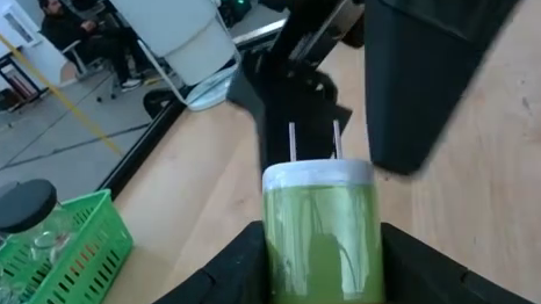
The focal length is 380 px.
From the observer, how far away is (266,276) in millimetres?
88

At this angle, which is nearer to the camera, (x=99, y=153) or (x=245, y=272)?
(x=245, y=272)

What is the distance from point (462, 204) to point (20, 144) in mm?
5417

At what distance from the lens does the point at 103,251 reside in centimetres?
31.9

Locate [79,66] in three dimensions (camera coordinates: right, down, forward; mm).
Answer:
(-2196, -979, 4440)

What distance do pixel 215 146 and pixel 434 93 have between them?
36.7 centimetres

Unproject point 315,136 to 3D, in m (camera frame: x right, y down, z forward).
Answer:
(0.020, -0.007, 0.171)

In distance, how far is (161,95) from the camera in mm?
599

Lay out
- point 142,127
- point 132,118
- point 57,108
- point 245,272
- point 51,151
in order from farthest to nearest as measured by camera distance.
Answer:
point 57,108 > point 51,151 > point 132,118 > point 142,127 > point 245,272

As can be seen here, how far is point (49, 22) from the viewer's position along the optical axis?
4050mm

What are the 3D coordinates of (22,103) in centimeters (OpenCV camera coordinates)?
(-384.0, -74.2, 596.8)

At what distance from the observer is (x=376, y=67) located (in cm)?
8.7

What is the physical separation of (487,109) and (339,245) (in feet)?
0.810

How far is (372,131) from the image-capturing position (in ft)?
0.280

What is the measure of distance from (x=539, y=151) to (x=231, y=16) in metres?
4.423

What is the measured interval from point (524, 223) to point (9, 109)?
7.062 meters

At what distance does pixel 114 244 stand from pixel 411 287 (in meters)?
0.309

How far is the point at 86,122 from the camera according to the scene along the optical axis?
4.119 meters

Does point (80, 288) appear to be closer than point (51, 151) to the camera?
Yes

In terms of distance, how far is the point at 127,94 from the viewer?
13.702ft

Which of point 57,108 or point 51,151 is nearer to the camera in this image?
point 51,151

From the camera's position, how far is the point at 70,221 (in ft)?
0.976

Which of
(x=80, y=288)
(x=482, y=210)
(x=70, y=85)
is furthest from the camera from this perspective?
(x=70, y=85)
